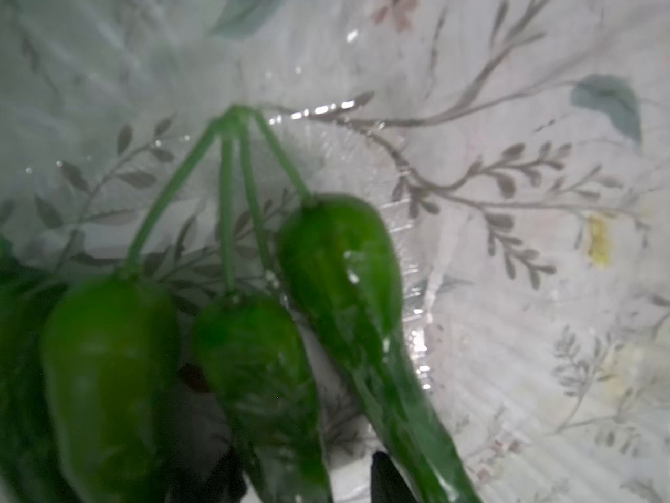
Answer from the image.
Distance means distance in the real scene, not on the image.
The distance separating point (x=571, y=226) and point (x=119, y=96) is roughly 11.4 cm.
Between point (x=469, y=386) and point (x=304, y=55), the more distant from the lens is point (x=469, y=386).
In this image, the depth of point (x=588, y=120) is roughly 9.7 cm.
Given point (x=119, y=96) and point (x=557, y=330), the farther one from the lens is point (x=557, y=330).
